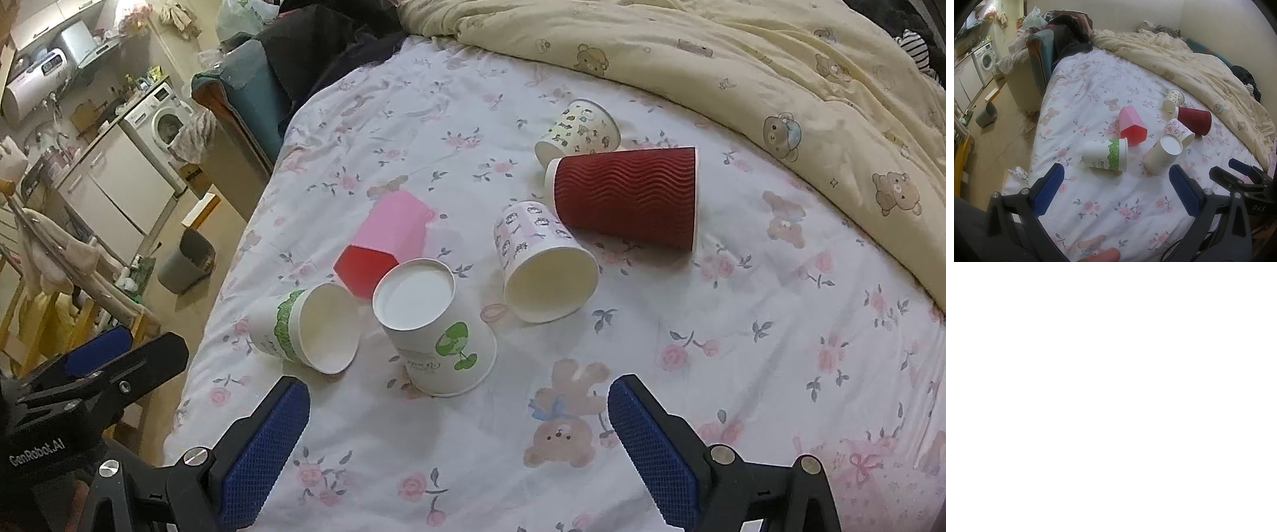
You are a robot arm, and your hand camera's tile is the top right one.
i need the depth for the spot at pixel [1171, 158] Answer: ~22.1 cm.
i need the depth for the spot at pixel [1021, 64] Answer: ~48.2 cm.
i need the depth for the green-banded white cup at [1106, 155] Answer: ~22.0 cm.
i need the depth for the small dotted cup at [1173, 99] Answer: ~38.0 cm.
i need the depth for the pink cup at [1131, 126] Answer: ~26.3 cm.
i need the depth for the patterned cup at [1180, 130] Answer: ~28.3 cm.
